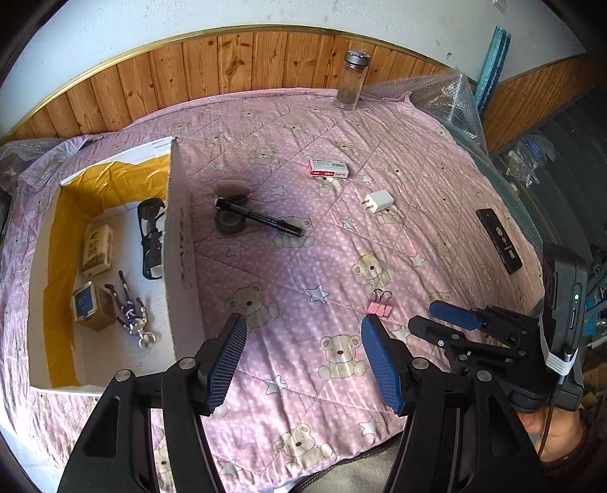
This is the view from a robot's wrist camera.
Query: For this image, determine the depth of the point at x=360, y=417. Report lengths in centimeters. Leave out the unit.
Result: 22.8
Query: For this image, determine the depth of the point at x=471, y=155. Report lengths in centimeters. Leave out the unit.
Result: 58.3
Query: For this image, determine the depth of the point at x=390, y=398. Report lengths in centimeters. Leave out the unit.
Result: 7.4
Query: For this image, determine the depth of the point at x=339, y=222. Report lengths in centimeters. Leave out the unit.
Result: 35.9
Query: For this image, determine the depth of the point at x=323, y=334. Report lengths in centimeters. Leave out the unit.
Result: 27.8
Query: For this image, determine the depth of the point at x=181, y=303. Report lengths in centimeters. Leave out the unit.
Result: 18.8
